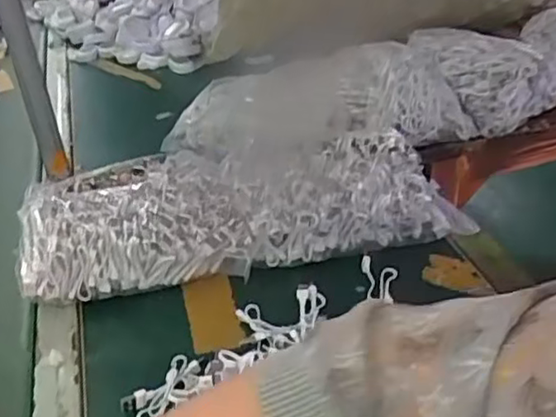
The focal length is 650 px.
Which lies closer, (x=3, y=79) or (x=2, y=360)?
(x=2, y=360)

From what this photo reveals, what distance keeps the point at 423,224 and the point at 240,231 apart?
0.200 meters

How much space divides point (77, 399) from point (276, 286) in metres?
0.219

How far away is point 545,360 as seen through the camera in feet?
0.854

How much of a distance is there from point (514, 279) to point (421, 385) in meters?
1.628

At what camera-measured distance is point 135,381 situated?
0.574 metres

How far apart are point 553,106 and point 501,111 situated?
111mm

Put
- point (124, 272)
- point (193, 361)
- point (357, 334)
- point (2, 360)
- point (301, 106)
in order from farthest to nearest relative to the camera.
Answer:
1. point (2, 360)
2. point (301, 106)
3. point (124, 272)
4. point (193, 361)
5. point (357, 334)

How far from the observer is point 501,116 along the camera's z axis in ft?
2.909

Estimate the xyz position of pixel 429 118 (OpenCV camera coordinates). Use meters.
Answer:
(0.197, -0.118, 0.862)

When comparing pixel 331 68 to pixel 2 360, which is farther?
pixel 2 360

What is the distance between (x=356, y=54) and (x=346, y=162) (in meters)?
0.271

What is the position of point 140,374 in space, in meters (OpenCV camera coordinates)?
(-0.125, 0.151, 0.579)

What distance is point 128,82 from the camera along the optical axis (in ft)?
3.690

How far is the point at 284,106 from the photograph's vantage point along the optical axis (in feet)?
2.814

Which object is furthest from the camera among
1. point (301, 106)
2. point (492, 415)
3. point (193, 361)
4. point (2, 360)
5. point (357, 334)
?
point (2, 360)

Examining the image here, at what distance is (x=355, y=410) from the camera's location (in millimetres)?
313

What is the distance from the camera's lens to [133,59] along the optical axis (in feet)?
3.975

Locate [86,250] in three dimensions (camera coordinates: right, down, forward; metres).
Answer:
(-0.180, 0.040, 0.597)

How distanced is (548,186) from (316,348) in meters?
1.617

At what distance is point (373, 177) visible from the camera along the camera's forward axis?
64.9 cm

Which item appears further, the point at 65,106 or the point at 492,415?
the point at 65,106

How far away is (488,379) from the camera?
276 mm
